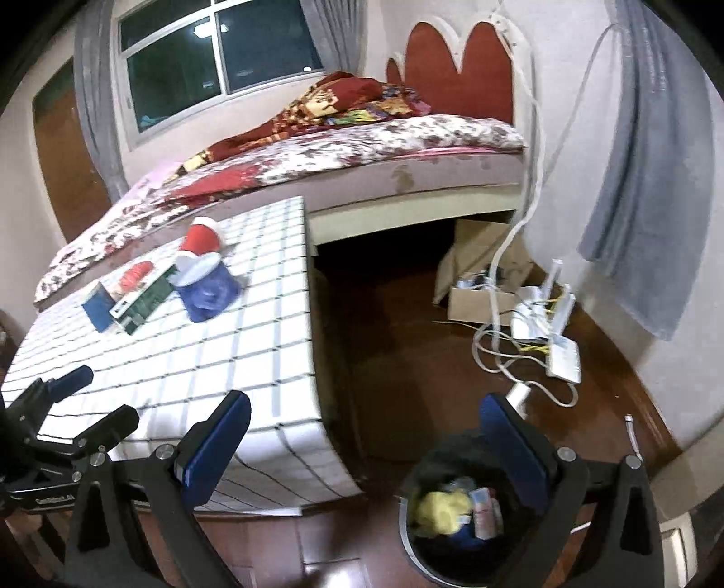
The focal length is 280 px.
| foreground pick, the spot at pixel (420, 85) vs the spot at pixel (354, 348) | The spot at pixel (354, 348). |
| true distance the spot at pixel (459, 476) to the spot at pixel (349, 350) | 46.4 cm. |
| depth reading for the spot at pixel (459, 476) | 45.3 cm. |
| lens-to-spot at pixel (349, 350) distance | 79.7 cm. |
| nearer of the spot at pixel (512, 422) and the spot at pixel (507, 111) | The spot at pixel (512, 422). |
